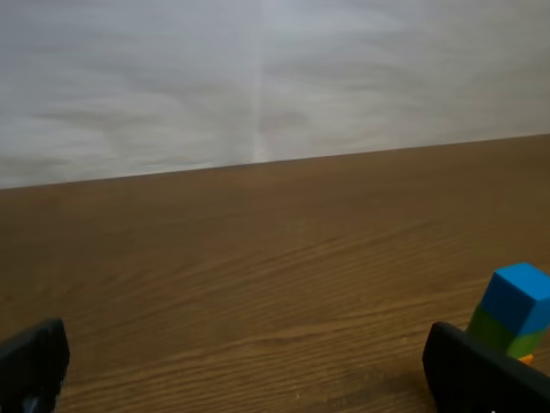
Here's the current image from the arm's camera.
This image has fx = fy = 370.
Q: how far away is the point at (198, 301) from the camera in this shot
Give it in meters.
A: 0.364
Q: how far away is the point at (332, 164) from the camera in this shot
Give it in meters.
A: 0.712
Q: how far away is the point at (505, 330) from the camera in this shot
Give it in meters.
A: 0.228
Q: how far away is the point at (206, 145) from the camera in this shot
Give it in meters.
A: 0.639
